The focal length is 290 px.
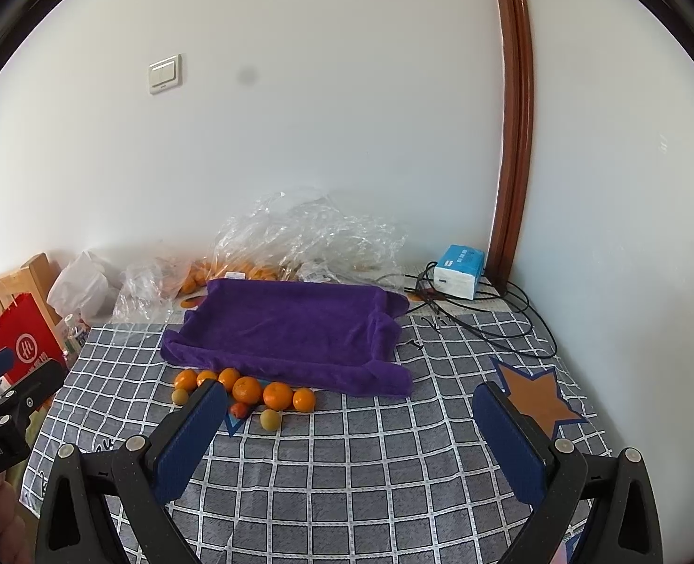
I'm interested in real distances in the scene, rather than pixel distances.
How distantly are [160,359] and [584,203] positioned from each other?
31.48 inches

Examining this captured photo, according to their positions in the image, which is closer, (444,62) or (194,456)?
(194,456)

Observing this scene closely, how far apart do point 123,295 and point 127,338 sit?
4.25 inches

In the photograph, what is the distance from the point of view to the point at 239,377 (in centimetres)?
37.5

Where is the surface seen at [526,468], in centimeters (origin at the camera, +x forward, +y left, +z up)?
(6.0, -5.3, -5.4)

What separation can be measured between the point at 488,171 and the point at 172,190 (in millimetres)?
765

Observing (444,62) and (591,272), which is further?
(444,62)

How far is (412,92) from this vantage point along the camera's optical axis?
20.39 inches

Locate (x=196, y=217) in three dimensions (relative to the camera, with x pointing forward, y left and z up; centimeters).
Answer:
(62.7, 36.5, 16.1)

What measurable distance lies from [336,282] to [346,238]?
0.097 metres

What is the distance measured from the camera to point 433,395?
35.4cm

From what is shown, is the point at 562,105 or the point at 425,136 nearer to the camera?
the point at 562,105

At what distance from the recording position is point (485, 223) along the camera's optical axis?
670 millimetres

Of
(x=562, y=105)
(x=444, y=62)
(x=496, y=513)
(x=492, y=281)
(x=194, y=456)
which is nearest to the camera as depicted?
(x=194, y=456)

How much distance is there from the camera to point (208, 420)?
0.088 meters

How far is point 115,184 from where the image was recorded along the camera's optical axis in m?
0.554

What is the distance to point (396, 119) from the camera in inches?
21.60

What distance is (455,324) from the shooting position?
1.627ft

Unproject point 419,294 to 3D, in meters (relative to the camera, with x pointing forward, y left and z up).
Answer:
(0.582, -0.148, -0.024)

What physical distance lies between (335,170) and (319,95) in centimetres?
17.4

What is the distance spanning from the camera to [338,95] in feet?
1.700

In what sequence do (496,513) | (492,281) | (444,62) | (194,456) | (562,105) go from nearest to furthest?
(194,456) → (496,513) → (562,105) → (444,62) → (492,281)

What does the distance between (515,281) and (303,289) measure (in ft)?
1.711
